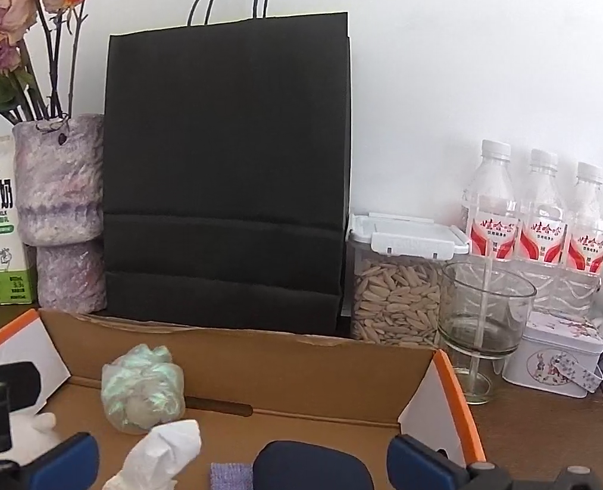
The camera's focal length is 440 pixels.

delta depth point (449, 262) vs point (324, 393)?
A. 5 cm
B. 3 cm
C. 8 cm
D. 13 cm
C. 8 cm
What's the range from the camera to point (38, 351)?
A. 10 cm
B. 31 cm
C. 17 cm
B. 31 cm
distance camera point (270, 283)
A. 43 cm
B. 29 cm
A. 43 cm
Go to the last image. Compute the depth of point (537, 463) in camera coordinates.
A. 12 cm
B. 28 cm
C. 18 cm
B. 28 cm
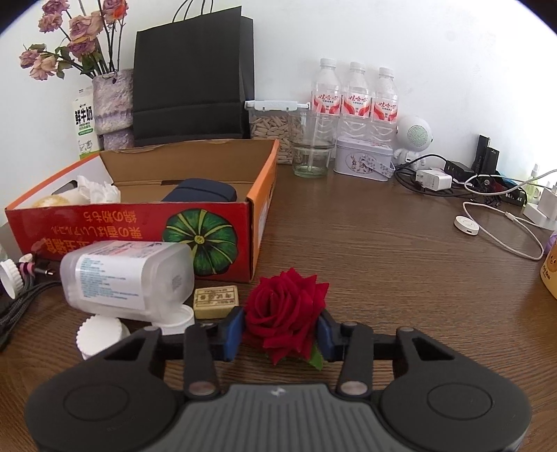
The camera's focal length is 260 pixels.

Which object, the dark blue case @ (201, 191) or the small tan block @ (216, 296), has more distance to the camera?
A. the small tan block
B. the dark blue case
B. the dark blue case
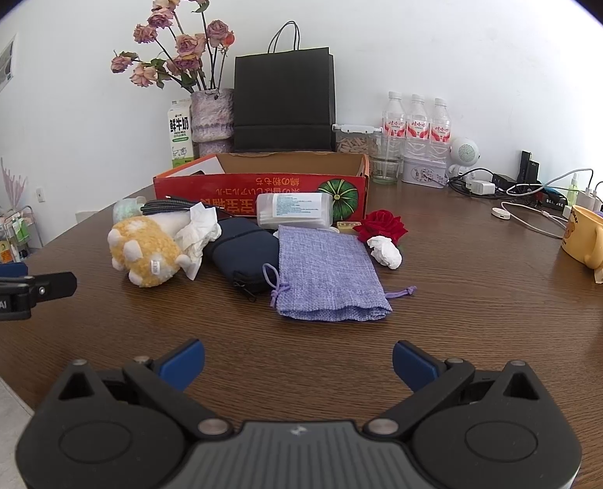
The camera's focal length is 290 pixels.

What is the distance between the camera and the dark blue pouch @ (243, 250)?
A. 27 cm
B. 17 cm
A. 27 cm
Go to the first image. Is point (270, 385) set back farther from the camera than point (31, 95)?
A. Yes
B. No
B. No
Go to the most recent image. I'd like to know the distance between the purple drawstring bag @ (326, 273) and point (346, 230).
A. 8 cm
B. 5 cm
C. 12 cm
C. 12 cm
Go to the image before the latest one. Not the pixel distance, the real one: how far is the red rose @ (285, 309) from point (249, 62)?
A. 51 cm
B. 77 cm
A. 51 cm
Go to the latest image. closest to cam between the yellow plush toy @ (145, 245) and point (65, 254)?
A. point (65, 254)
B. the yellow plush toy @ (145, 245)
B. the yellow plush toy @ (145, 245)
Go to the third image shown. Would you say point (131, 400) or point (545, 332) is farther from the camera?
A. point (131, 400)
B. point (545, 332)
B. point (545, 332)
